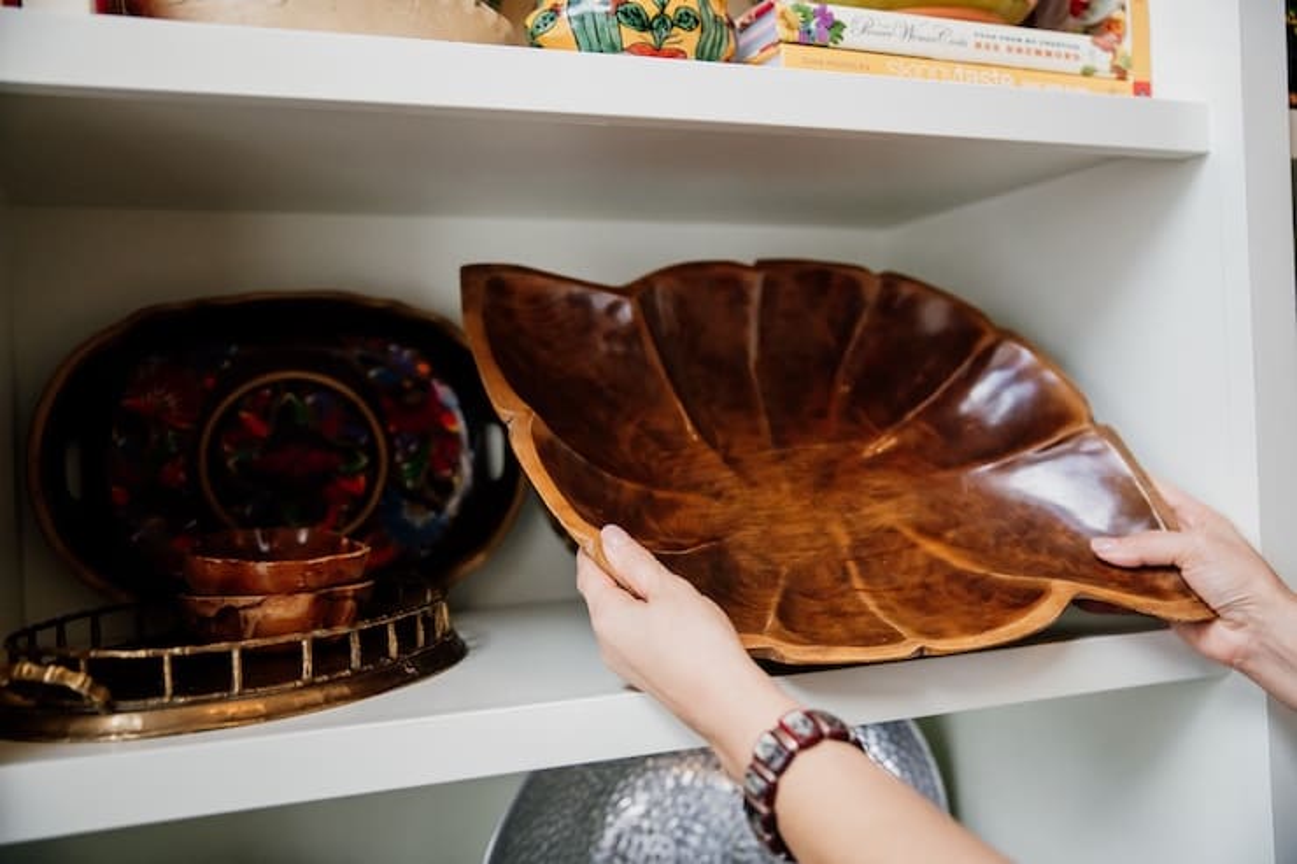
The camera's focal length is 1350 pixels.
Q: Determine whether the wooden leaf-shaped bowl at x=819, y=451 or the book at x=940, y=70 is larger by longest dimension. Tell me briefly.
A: bigger is the wooden leaf-shaped bowl
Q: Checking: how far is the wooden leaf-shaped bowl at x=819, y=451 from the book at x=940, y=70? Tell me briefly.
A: It's about 0.285 m.
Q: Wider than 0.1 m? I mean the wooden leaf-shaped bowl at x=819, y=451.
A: yes
